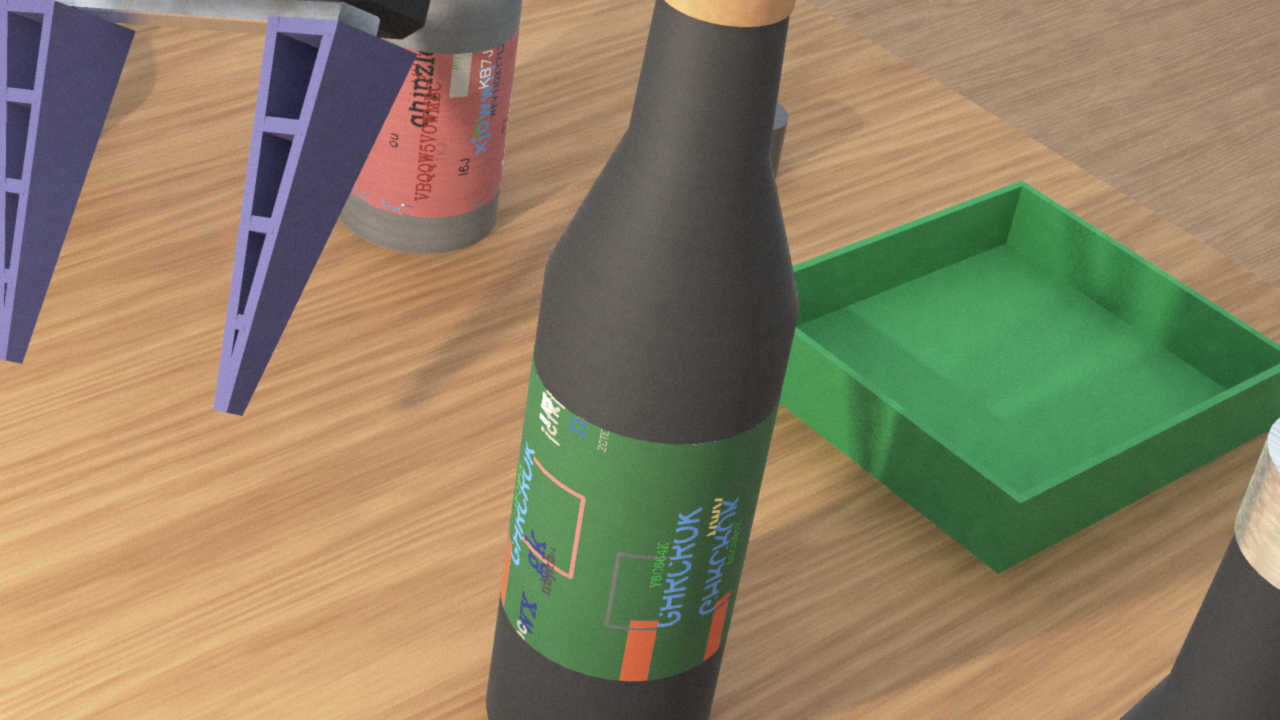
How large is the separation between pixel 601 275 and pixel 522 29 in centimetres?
43.0

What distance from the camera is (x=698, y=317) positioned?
1.602ft

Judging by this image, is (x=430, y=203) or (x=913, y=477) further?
(x=430, y=203)

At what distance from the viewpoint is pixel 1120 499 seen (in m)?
0.695

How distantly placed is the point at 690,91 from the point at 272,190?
0.095m

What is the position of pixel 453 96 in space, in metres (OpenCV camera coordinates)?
(-0.061, -0.087, 0.726)

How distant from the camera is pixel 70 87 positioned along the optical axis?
53.6cm

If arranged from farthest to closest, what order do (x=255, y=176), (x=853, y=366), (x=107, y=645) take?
1. (x=853, y=366)
2. (x=107, y=645)
3. (x=255, y=176)

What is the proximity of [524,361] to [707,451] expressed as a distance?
218 mm

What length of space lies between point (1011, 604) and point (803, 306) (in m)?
0.141

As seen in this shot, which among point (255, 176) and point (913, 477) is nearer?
point (255, 176)

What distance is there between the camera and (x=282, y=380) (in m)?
0.692

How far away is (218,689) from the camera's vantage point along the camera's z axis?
581 millimetres

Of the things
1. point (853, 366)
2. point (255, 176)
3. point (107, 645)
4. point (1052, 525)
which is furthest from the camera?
point (853, 366)

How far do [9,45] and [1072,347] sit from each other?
385 mm

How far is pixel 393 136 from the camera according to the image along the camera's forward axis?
2.410ft

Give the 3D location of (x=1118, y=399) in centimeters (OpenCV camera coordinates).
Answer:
(16.1, 1.3, 74.3)

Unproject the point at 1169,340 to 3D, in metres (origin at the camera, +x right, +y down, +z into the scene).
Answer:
(0.184, -0.007, 0.770)

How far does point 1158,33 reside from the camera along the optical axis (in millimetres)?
2644

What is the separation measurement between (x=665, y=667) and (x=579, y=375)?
3.48 inches

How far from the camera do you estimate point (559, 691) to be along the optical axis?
0.554 m

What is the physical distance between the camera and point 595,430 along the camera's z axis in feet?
1.662

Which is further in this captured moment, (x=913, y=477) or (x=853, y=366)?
(x=853, y=366)
